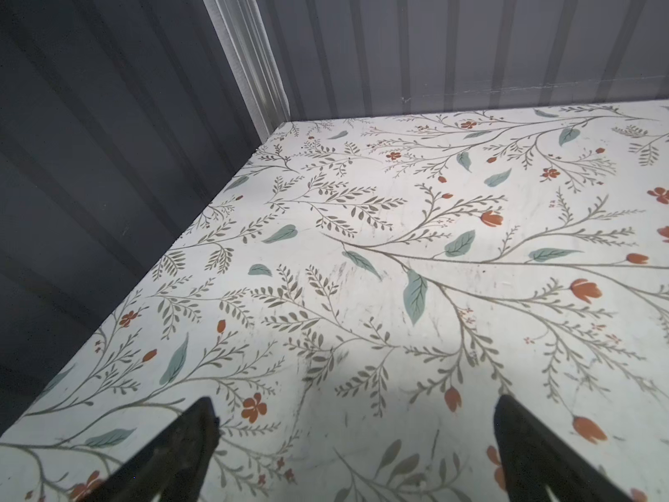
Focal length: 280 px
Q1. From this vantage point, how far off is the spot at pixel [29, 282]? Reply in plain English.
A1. 23.4cm, roughly.

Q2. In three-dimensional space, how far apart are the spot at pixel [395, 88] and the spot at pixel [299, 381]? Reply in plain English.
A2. ~37.4cm

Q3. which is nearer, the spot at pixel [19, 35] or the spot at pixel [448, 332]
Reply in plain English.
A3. It's the spot at pixel [448, 332].

